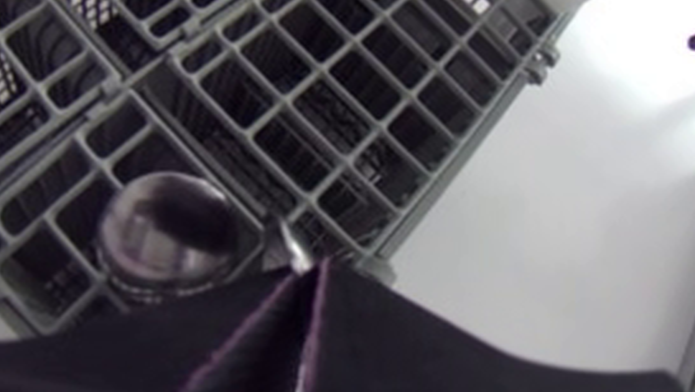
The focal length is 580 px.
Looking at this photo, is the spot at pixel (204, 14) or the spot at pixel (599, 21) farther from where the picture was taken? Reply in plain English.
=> The spot at pixel (599, 21) is further away.
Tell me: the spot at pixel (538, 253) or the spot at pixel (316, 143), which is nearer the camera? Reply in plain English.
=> Should be the spot at pixel (316, 143).
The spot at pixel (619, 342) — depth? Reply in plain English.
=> Its depth is about 30.9cm.
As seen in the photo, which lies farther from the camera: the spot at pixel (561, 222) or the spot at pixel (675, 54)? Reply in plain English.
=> The spot at pixel (675, 54) is further.
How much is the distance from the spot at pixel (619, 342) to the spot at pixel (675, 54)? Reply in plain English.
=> That's roughly 26.0cm.
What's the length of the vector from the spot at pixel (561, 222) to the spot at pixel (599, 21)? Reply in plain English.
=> Straight line: 17.6cm.
